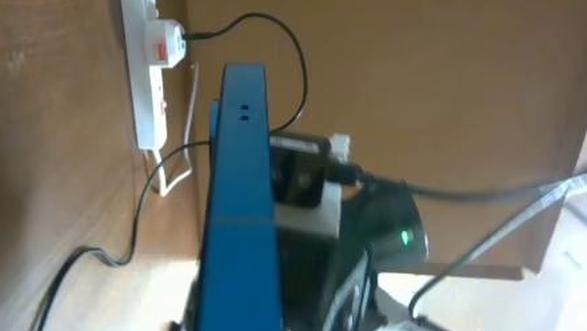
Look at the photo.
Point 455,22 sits 0.864 metres from the camera.
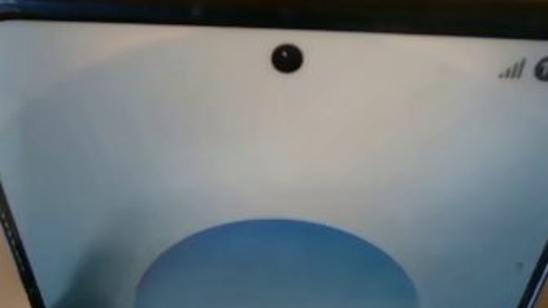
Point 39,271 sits 0.080 metres from the camera.
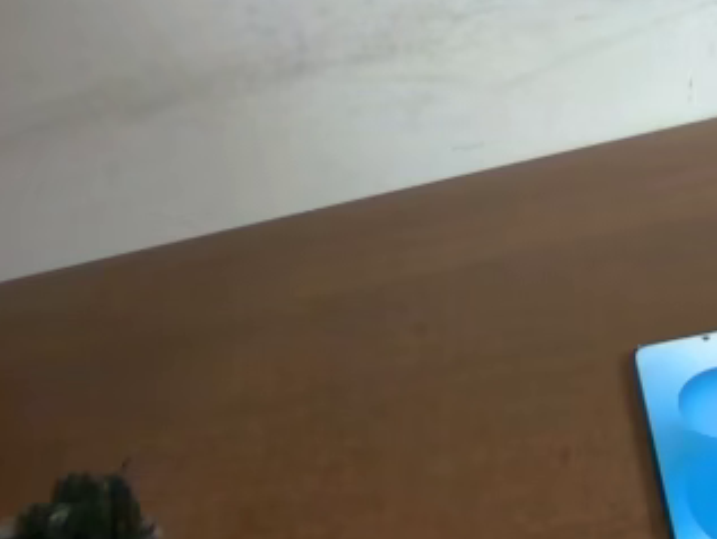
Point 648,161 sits 0.539 metres from the camera.
